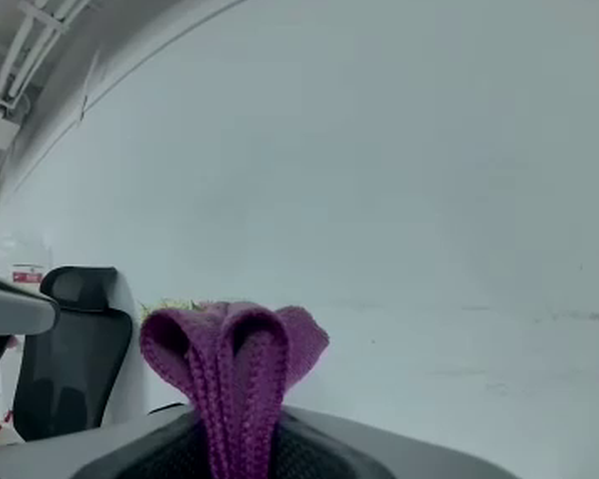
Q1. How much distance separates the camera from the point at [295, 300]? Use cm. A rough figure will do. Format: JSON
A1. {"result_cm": 50}

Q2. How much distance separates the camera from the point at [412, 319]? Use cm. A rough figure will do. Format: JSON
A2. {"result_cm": 42}

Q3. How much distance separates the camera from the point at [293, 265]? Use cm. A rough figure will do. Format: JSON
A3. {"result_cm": 51}

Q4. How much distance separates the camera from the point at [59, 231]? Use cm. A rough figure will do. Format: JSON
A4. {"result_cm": 99}

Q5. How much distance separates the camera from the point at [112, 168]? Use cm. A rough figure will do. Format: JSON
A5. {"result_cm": 85}

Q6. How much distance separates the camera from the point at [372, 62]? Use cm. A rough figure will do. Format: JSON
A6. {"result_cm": 55}

